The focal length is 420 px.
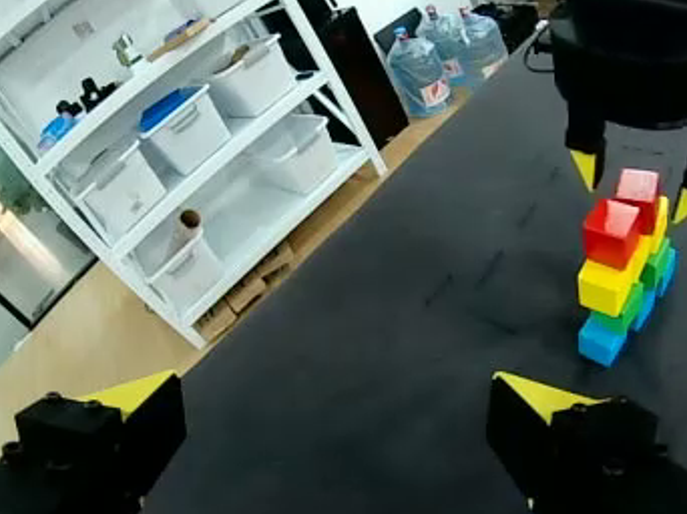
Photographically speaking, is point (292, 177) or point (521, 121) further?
point (292, 177)

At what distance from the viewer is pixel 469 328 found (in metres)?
0.36

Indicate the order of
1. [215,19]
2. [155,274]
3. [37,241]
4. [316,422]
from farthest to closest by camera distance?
[37,241]
[155,274]
[215,19]
[316,422]

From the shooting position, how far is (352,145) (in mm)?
1887

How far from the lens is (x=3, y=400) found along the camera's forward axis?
205.3 cm

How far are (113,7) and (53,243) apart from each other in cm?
192.7

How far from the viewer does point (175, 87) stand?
1653 millimetres

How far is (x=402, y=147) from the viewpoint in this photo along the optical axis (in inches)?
77.86

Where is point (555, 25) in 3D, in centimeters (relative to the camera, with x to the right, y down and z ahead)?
(8.4, -8.8, 13.2)

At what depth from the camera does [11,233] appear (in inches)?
92.38

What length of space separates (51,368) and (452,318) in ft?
8.48

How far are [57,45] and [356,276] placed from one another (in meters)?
1.71

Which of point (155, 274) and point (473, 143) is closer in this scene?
point (473, 143)

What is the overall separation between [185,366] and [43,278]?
1894 mm

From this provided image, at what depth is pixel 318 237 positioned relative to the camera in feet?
5.85

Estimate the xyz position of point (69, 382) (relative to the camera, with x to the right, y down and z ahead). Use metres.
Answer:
(-1.466, 0.710, 1.869)

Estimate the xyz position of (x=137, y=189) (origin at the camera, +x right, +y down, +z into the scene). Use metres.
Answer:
(-0.705, -0.222, 1.316)

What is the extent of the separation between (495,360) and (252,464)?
0.23m

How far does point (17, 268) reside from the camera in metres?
2.45

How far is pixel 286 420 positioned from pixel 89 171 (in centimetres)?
140.8

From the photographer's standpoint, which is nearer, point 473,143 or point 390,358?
point 390,358

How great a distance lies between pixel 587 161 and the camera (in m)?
0.24

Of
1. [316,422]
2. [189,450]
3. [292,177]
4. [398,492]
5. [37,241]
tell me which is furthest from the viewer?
[37,241]
